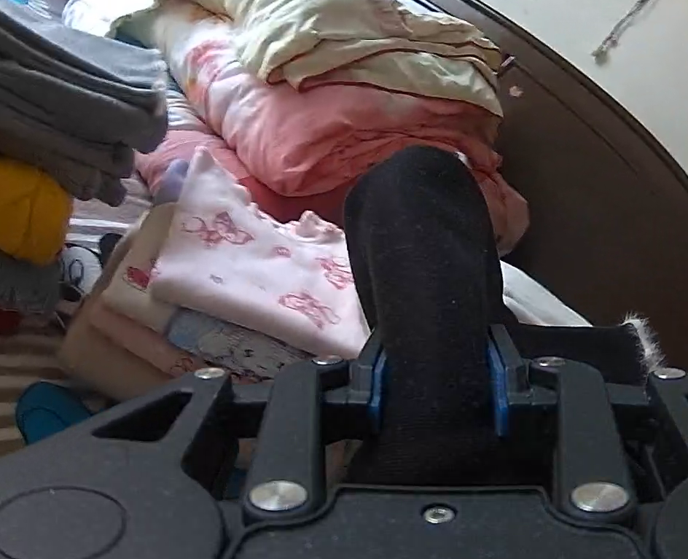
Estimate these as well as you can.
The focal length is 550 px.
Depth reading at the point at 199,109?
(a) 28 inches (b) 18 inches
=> (a) 28 inches
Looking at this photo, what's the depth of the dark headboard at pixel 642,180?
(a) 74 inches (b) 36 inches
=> (b) 36 inches
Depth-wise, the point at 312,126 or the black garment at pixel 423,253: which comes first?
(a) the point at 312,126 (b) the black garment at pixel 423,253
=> (b) the black garment at pixel 423,253
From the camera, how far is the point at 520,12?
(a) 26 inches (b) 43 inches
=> (b) 43 inches
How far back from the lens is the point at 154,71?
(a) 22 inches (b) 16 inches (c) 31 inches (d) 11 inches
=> (b) 16 inches
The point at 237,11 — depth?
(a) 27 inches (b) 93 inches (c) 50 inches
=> (a) 27 inches
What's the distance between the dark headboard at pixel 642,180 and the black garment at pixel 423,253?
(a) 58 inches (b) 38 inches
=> (b) 38 inches
